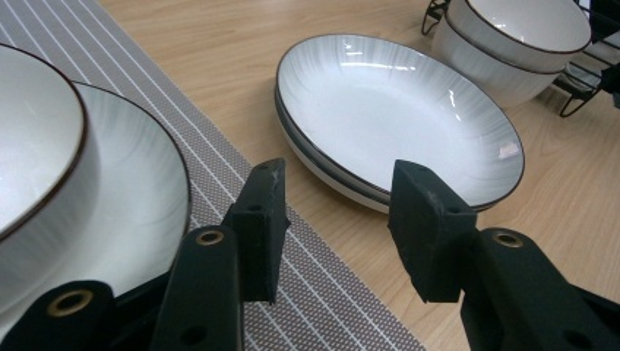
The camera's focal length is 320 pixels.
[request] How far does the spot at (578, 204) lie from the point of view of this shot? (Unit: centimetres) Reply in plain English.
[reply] The distance between the lens and the spot at (578, 204) is 25.8 cm.
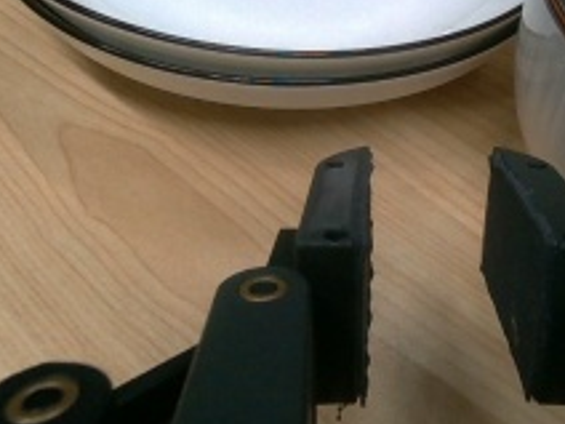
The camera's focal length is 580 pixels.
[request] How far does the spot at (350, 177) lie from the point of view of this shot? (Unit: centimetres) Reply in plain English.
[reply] The distance between the lens and the spot at (350, 177) is 8.8 cm.
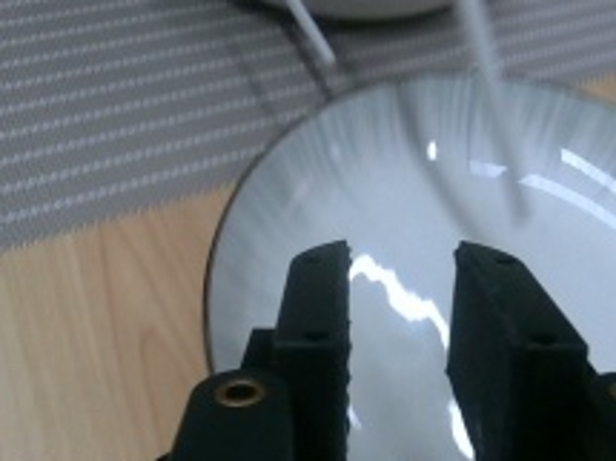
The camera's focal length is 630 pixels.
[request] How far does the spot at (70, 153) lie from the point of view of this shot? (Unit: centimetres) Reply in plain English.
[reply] The distance between the lens and the spot at (70, 153) is 23.1 cm.
